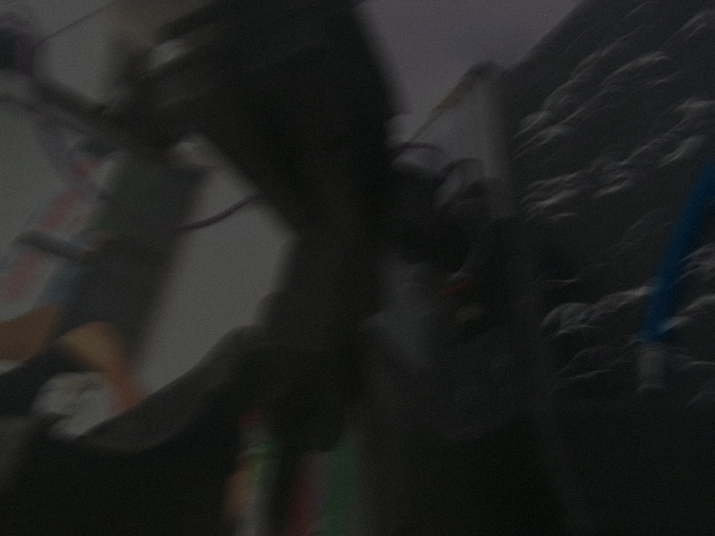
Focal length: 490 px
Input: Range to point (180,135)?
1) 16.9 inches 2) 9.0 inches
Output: 1
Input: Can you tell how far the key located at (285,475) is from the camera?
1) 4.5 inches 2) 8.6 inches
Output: 1
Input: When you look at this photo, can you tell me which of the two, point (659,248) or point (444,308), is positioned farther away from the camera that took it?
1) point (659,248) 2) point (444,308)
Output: 2
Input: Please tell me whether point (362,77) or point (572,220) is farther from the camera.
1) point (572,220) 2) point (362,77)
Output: 1
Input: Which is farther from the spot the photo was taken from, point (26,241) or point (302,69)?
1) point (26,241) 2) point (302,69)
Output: 1
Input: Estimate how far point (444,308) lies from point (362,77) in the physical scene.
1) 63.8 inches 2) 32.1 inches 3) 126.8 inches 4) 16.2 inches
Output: 4
